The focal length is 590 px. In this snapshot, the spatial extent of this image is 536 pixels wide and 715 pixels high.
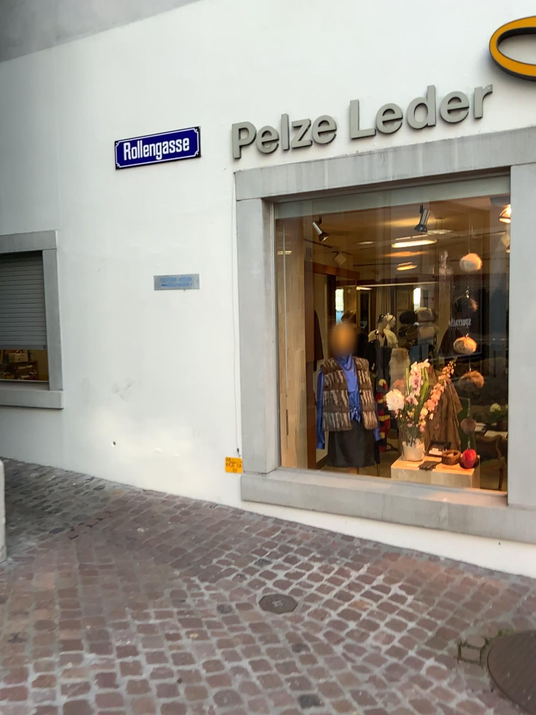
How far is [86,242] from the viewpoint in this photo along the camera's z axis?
15.3 ft

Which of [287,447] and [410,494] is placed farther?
[287,447]

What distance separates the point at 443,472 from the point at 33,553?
2625mm

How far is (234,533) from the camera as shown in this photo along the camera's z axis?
381cm

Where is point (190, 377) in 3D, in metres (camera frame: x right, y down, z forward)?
(-0.58, 0.16, 4.36)

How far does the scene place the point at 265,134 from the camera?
12.8 ft

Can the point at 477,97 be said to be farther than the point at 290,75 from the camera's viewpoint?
No

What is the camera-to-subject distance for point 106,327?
4648mm

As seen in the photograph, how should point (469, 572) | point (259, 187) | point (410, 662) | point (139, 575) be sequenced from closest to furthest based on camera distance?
point (410, 662) < point (139, 575) < point (469, 572) < point (259, 187)

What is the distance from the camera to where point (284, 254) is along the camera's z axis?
14.5ft

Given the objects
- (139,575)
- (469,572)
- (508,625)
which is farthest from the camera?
(469,572)

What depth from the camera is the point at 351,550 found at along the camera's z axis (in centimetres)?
362

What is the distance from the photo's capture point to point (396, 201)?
3.75 meters

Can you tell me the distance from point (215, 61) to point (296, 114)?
751 mm

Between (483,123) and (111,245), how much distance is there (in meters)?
2.75

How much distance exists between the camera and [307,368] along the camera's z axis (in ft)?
15.6

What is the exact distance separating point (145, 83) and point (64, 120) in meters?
0.80

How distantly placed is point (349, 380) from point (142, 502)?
1.79 meters

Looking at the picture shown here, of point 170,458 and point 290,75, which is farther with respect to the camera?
point 170,458

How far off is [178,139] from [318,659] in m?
3.40

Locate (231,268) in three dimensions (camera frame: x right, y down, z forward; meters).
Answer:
(-0.26, -0.60, 4.11)

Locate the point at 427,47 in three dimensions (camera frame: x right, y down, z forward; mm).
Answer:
(910, -1772, 3420)

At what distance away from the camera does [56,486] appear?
453cm
